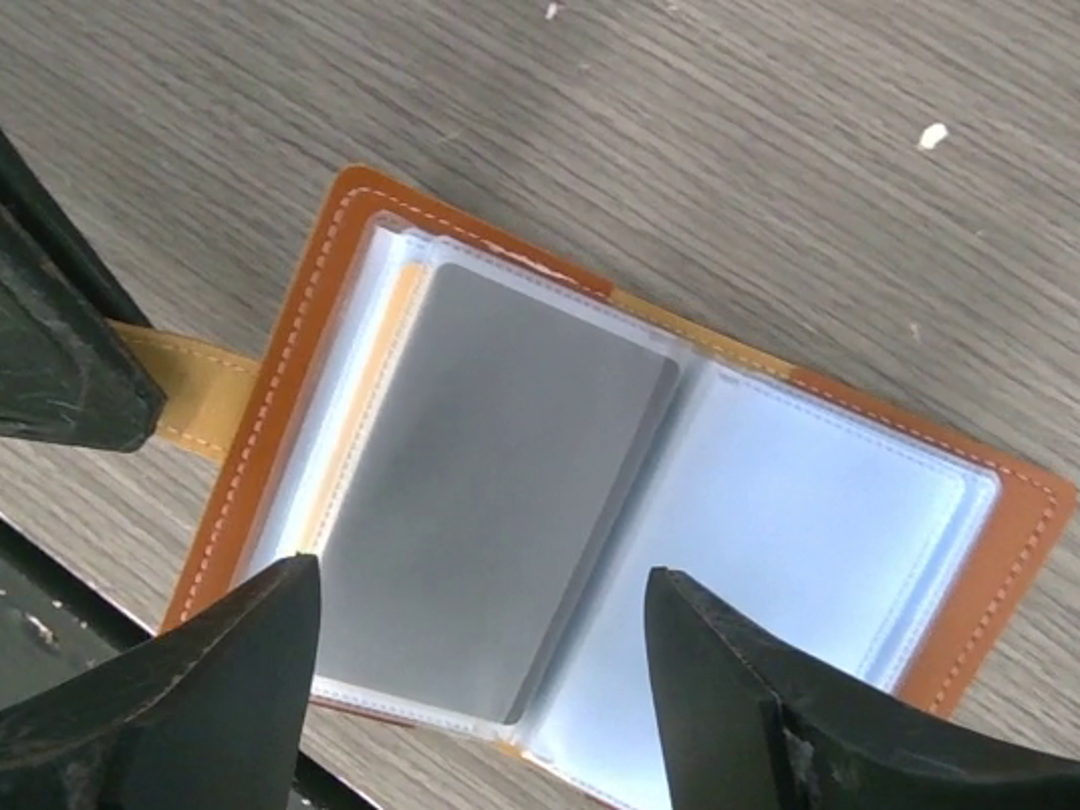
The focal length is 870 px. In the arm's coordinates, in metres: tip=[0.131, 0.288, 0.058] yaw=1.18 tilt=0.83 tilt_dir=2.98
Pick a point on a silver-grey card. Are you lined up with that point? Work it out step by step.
Silver-grey card: at (512, 432)
Spot straight below the gripper: (503, 562)
Gap right in the picture ≈ 0.002 m
Gap up in the picture ≈ 0.026 m
Picture right, in the arm's axes = (cos(yaw), sin(yaw)) = (cos(1.18), sin(1.18)) = (0.381, 0.925)
Picture up, in the arm's axes = (-sin(yaw), cos(yaw)) = (-0.925, 0.381)
Move = gap right × picture right + gap up × picture up = 0.002 × (0.381, 0.925) + 0.026 × (-0.925, 0.381) = (-0.023, 0.012) m
New position = tip + move = (0.131, 0.288) + (-0.023, 0.012) = (0.108, 0.300) m
Distance to move = √((-0.023)² + 0.012²) = 0.026 m
Lined up (within 0.02 m)? 0.026 ≥ 0.02, so no
